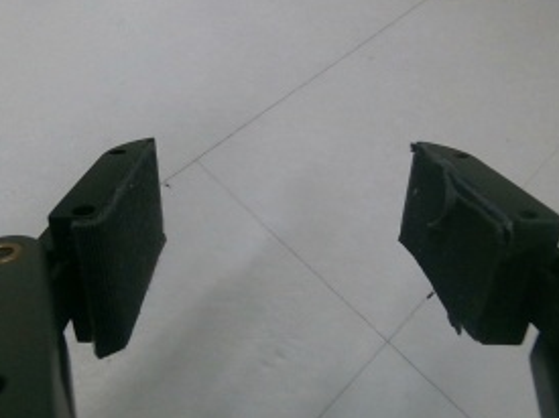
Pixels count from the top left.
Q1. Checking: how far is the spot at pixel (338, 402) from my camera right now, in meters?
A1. 0.127

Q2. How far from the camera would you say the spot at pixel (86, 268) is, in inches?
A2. 3.0

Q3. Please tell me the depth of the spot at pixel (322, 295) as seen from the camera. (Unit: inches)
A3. 5.6

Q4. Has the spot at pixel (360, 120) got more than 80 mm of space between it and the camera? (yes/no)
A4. yes

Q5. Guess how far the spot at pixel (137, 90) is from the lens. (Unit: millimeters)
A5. 180

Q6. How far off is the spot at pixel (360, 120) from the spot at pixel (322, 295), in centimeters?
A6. 7.6

